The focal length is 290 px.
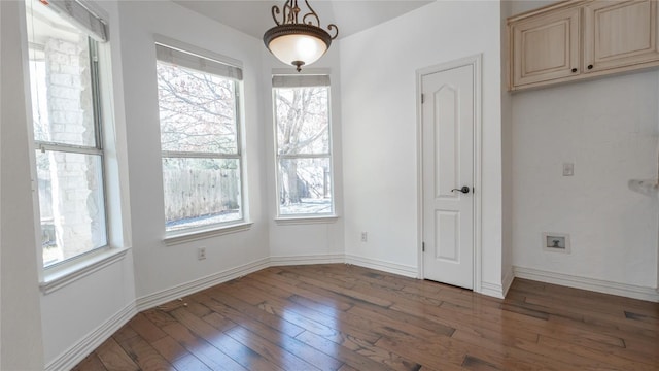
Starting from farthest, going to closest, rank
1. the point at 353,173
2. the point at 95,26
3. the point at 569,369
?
the point at 353,173, the point at 95,26, the point at 569,369

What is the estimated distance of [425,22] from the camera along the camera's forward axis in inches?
115

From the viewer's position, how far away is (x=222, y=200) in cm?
323

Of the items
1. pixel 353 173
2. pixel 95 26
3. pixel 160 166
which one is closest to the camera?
pixel 95 26

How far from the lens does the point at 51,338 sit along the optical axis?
173cm

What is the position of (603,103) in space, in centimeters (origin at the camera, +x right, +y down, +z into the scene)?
(247, -74, 257)

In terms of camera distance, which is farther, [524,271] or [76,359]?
[524,271]

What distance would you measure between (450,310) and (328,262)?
5.32 feet

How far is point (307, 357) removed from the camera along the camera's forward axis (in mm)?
1865

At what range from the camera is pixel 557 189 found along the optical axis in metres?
2.80

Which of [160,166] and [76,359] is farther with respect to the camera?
[160,166]

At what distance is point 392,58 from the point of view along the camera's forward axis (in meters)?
3.17

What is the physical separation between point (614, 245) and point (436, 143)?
1.80m

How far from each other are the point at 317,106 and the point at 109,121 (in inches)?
84.0

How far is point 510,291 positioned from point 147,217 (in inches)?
135

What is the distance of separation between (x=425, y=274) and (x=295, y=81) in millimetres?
2698

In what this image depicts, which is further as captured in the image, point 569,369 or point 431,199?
point 431,199

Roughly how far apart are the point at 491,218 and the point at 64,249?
11.1 ft

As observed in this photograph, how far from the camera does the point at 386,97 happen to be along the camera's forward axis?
3238 millimetres

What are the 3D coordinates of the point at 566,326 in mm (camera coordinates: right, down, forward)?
(1762, 1044, 2121)

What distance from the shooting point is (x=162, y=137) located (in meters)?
2.72

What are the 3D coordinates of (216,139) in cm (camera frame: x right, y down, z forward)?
(-125, -51, 316)

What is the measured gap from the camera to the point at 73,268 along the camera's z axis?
1.90 m
